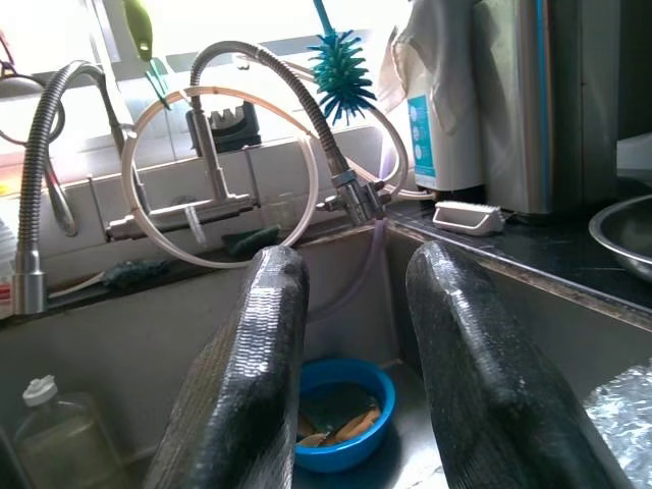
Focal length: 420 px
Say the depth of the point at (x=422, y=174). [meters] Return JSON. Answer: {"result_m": 0.540}
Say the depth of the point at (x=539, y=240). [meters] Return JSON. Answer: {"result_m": 0.361}
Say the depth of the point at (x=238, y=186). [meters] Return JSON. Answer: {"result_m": 0.521}
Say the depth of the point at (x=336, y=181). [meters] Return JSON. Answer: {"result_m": 0.377}
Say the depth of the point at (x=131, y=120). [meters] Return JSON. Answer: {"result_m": 0.467}
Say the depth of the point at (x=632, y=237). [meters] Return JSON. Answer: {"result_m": 0.289}
